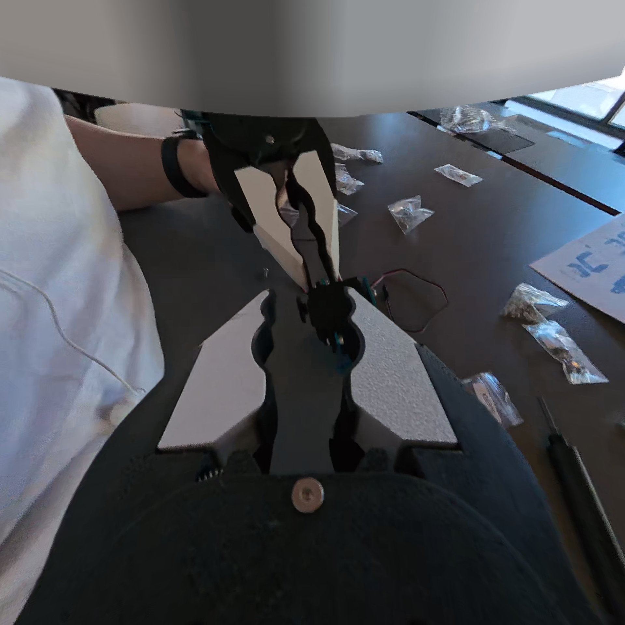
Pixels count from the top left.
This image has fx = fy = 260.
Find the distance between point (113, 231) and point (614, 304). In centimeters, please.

46 cm

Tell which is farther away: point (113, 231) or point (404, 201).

point (404, 201)

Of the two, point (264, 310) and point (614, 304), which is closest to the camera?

point (264, 310)

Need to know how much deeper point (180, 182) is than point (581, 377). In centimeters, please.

7 cm

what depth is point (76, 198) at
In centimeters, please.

17 cm

